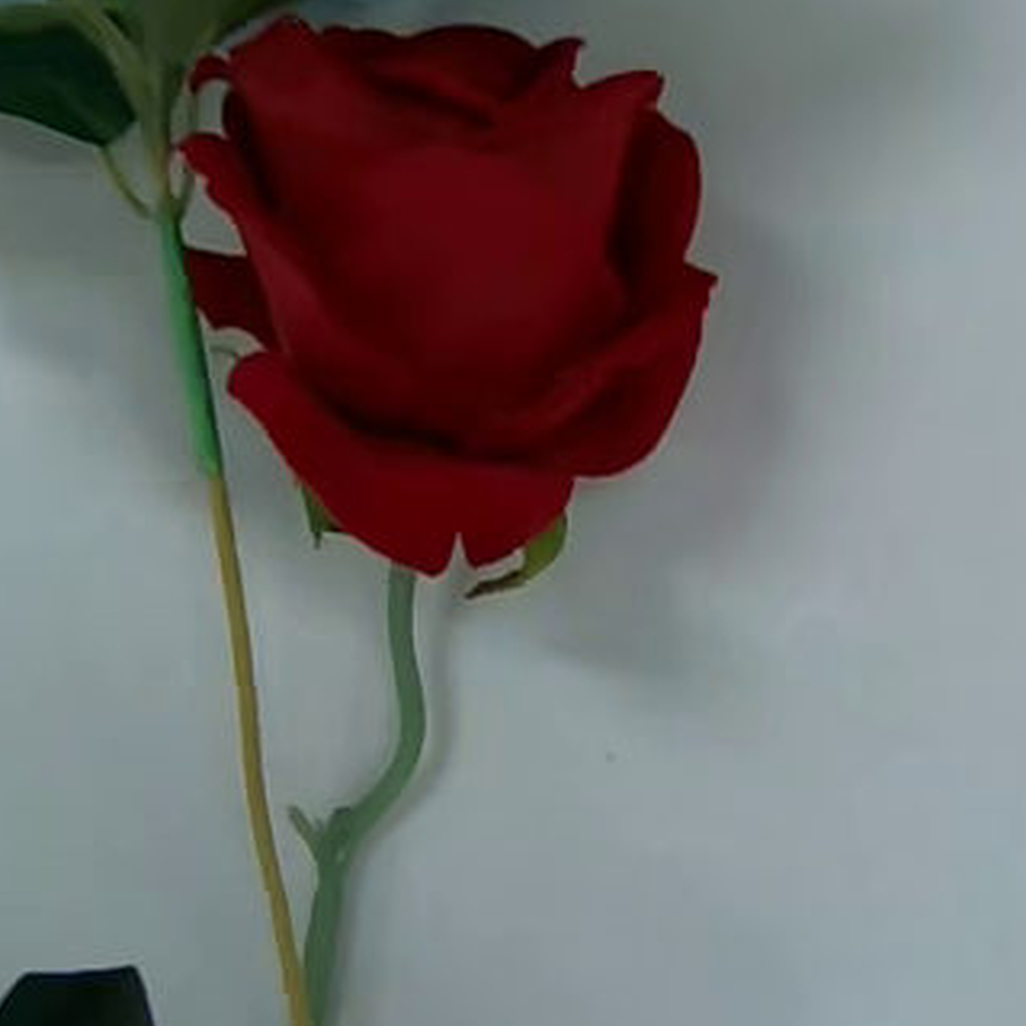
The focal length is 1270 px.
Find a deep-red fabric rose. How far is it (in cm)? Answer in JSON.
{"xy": [440, 290], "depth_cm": 17.4}
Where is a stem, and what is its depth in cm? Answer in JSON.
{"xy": [338, 844], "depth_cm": 23.4}
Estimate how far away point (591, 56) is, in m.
0.233
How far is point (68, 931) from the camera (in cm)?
25.4
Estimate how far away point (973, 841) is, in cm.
19.8
